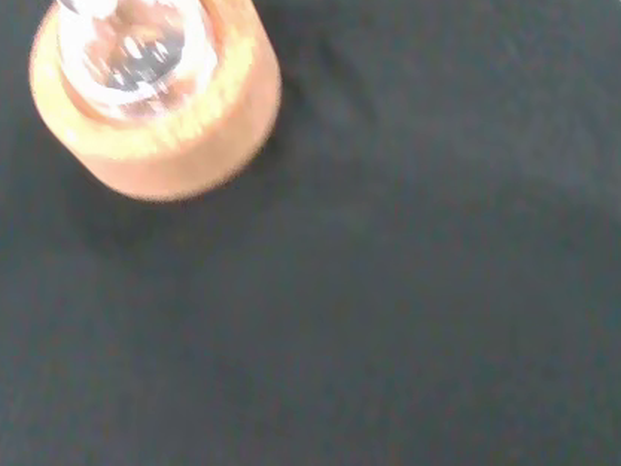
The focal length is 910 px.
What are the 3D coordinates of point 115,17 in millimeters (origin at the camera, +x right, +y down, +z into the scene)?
(-59, -65, 276)

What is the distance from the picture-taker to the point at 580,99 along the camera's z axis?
0.299 m

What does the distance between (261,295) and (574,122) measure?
0.379 ft

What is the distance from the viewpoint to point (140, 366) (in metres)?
0.293

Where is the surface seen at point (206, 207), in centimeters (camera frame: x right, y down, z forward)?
(-3.6, -0.9, 31.1)

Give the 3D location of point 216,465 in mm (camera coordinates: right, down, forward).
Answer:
(-29, 71, 276)

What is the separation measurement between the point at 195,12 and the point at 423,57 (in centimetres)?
8.0

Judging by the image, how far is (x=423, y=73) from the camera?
0.314 m

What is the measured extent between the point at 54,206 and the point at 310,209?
0.093 m

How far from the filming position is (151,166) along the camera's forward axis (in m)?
0.291

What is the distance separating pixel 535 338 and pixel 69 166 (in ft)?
0.569

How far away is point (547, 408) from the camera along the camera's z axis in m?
0.263

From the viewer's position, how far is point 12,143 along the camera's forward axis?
1.107ft

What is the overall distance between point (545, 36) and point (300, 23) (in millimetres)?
87

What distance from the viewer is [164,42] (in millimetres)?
286

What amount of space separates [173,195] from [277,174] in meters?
0.037

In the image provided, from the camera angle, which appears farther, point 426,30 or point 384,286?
point 426,30

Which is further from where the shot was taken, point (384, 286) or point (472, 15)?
point (472, 15)

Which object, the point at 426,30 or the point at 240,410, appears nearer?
the point at 240,410

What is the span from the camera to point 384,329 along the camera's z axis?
11.10 inches

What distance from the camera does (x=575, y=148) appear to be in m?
0.293
